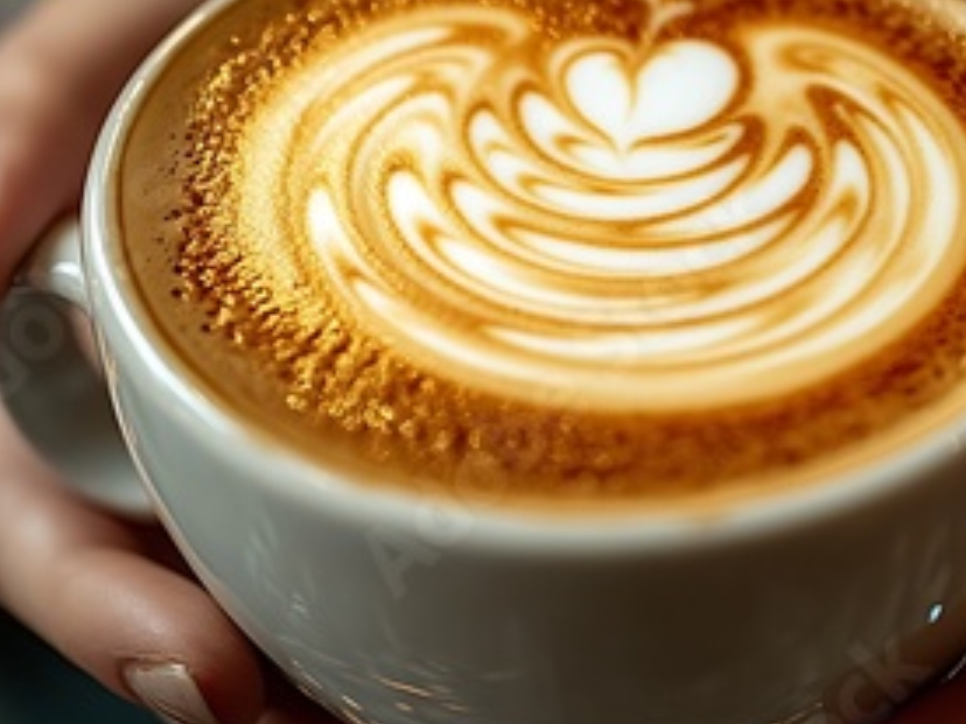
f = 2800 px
Depth check: which is nearer the camera, the coffee cup handle or the cup rim? cup rim
